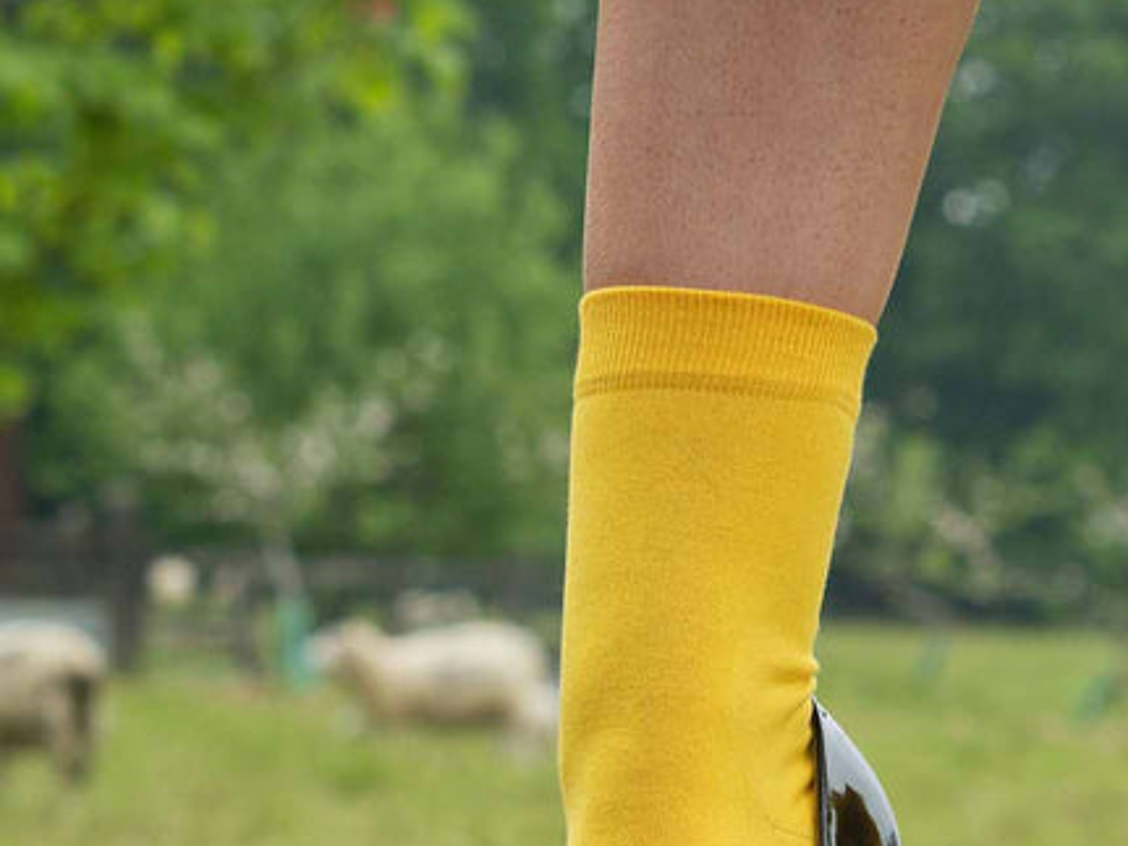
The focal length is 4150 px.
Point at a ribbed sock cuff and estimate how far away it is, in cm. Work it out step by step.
Position in the image: (721, 344)
Edges: (582, 333), (870, 354)
Span in pixels = √((870 - 582)² + (354 - 333)²) = 289 px
True span ≈ 9.1 cm
Depth = focal length · true span / span in pixels = 4150 · 9.1 / 289 = 130.7 cm
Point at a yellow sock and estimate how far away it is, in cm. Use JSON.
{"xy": [687, 695], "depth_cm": 129.6}
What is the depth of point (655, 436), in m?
1.303
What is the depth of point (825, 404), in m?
1.318
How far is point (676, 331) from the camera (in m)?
1.304
